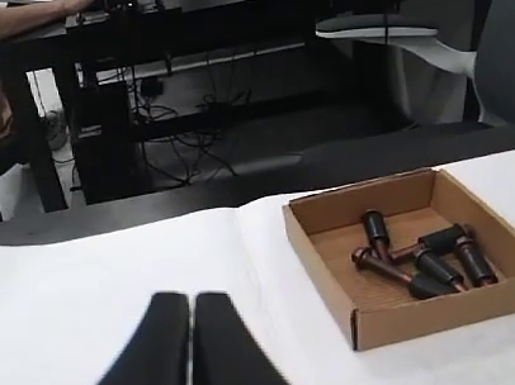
**Question:** To set a sponge in the same half of the image as the box near column 436, row 303, should the robot put it in the left or right half?
a. right
b. left
**Answer:** a

**Question:** To get the box near column 436, row 303 out of the picture by the longest sideways route, do I slide it left or right?
a. right
b. left
**Answer:** b

